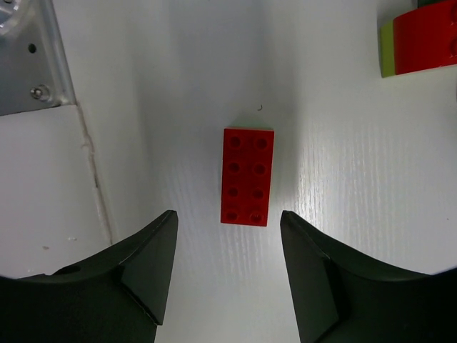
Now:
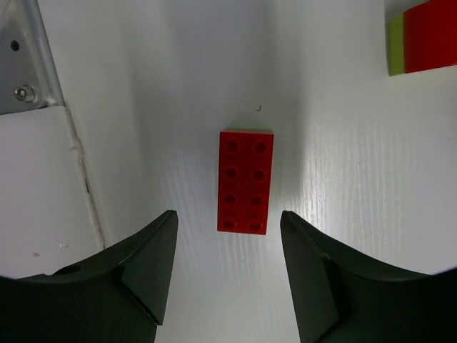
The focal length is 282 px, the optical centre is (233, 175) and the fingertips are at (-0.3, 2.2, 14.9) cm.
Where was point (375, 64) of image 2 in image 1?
[368, 67]
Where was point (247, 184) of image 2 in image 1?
[249, 178]
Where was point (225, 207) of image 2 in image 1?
[228, 199]
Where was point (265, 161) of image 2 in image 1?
[266, 156]
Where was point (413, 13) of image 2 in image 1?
[403, 19]
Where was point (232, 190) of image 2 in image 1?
[235, 183]
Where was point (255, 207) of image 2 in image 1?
[256, 199]
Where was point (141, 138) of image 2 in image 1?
[148, 136]
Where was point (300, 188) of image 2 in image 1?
[298, 183]
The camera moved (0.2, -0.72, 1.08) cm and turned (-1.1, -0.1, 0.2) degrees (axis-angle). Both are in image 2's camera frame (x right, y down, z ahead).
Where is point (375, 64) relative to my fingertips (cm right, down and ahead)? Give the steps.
Match in image 1: (368, 67)
Lens distortion: small
Without the rotation = (368, 67) rotated by (1.1, 0.1, -0.2) degrees = (369, 60)
Shift in x = 369 − 375 = -6 px, too small to triangulate
Depth by eye ≈ 17.1 cm
Right of the camera = (x − centre x) × depth ÷ focal length = (375 − 233) × 17.1 ÷ 282 = 8.6 cm
Down from the camera = (y − centre y) × depth ÷ focal length = (64 − 175) × 17.1 ÷ 282 = -6.7 cm
From the fingertips = (right, down, depth) − fingertips = (8.6, -6.7, 17.1) − (-0.3, 2.2, 14.9) = (8.9, -8.9, 2.2) cm
Is that point where the fingertips would close? no
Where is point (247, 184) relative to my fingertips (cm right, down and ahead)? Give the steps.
Match in image 1: (249, 178)
Lens distortion: small, but the parallax is too slight for a reliable depth
Depth by eye ≈ 16.9 cm
Right of the camera = (x − centre x) × depth ÷ focal length = (247 − 233) × 16.9 ÷ 282 = 0.8 cm
Down from the camera = (y − centre y) × depth ÷ focal length = (184 − 175) × 16.9 ÷ 282 = 0.5 cm
From the fingertips = (right, down, depth) − fingertips = (0.8, 0.5, 16.9) − (-0.3, 2.2, 14.9) = (1.1, -1.7, 2.0) cm
Is that point where the fingertips would close? no
